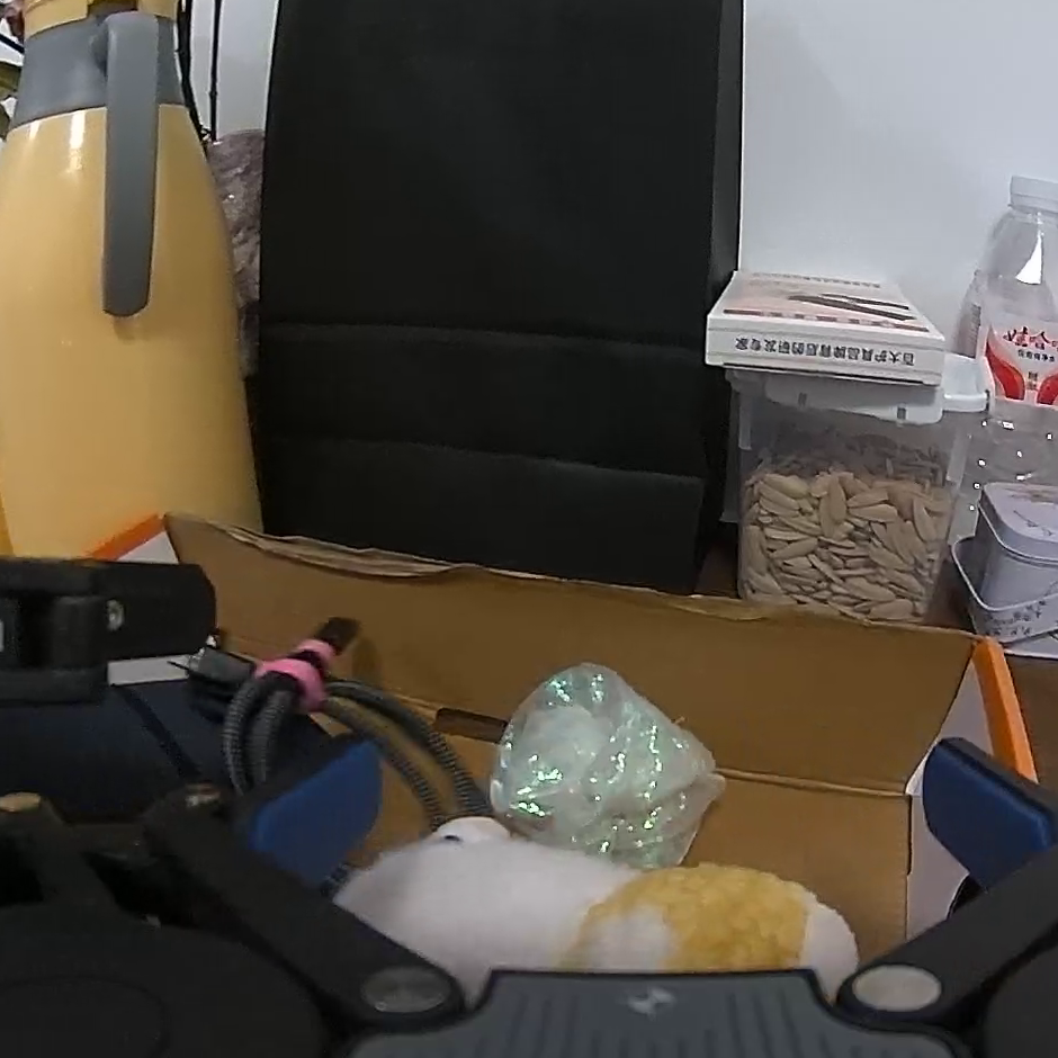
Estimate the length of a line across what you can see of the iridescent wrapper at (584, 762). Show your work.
True size ~ 6.4 cm
Endpoints: (511, 720), (699, 829)
Size in the image = sqrt((699 - 511)**2 + (829 - 720)**2) = 217 px
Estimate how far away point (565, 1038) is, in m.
0.05
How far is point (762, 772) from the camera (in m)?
0.29
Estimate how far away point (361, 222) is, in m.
0.39
